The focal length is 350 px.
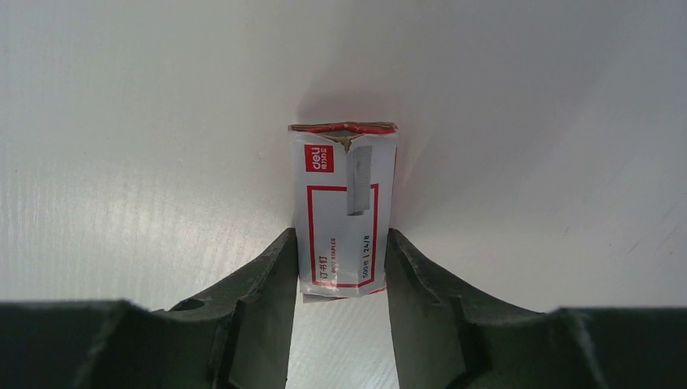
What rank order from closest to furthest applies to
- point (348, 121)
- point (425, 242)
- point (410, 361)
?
point (410, 361) → point (348, 121) → point (425, 242)

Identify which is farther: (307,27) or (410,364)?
(307,27)

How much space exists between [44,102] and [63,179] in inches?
1.18

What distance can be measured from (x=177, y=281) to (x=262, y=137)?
0.267 ft

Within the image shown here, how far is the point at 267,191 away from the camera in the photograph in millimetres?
141

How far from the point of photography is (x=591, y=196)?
14.7 centimetres

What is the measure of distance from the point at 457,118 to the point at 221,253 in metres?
0.113

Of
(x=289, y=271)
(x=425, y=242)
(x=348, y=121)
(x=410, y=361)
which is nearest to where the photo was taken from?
(x=410, y=361)

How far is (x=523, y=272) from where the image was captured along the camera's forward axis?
0.534 ft

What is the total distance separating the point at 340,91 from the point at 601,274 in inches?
5.93

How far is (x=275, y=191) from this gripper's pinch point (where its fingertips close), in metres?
0.034

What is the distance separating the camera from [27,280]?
6.16 inches

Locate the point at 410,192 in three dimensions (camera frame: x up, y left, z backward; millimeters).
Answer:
(1, -26, -143)

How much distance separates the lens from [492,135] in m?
0.134

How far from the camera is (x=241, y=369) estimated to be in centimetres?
6.1

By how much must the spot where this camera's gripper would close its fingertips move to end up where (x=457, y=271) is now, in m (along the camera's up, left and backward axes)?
(-0.018, -0.053, -0.012)

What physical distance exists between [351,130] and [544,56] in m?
0.074

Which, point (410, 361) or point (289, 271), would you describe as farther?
point (289, 271)

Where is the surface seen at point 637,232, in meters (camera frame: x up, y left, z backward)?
(-0.017, -0.131, -0.155)

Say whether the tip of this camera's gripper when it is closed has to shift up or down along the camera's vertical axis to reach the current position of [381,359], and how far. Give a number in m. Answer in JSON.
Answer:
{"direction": "down", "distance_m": 0.070}

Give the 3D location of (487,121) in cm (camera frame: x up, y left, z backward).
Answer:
(2.8, -5.3, -13.2)

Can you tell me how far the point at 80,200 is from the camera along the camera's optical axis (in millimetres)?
140

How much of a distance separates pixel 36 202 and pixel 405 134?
0.151m

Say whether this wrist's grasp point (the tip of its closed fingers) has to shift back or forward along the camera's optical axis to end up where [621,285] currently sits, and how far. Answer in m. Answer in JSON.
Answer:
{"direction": "forward", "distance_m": 0.019}

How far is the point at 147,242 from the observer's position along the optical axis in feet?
0.491

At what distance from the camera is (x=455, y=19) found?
0.116 meters
